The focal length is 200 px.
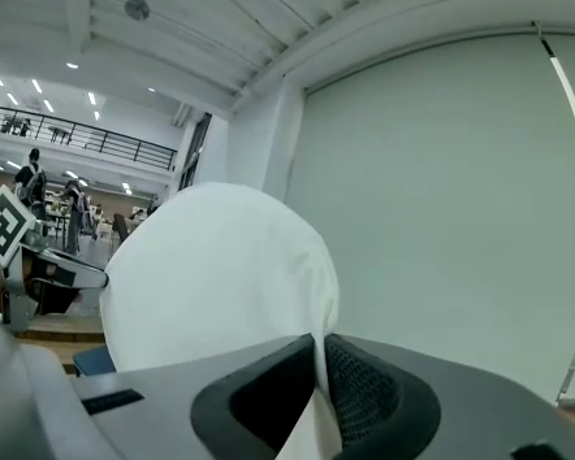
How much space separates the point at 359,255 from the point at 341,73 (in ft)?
4.392

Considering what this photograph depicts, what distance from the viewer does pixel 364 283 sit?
0.894m

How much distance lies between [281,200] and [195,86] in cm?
173.2

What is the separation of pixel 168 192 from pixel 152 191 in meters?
0.706

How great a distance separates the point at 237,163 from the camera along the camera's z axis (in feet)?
5.922

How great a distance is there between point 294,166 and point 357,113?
0.589 metres

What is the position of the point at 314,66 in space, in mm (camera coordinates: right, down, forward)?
(159, -1275, 1286)

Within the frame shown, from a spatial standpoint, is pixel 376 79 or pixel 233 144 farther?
pixel 233 144

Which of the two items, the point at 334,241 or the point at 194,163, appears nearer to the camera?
the point at 334,241

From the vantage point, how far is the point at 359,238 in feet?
3.147

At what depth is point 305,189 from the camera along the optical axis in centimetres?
133.7

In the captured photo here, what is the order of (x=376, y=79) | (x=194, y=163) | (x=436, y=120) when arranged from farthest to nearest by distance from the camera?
(x=194, y=163) → (x=376, y=79) → (x=436, y=120)

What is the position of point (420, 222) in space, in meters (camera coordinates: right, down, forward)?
(0.575, -0.038, 0.731)

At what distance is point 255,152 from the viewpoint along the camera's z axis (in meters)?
1.560

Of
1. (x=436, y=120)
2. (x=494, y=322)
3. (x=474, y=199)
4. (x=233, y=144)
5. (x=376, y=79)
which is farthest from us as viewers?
(x=233, y=144)

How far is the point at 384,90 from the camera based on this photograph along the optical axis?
953mm

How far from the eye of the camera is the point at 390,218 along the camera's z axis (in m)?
0.843

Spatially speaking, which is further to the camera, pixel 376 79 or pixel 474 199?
pixel 376 79

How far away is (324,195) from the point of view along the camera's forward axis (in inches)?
47.01

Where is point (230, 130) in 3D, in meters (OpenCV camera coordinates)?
(-0.678, -1.149, 2.175)

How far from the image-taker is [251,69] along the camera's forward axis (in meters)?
1.690

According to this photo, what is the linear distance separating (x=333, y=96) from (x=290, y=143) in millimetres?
477

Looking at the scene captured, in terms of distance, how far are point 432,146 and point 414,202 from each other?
287 mm
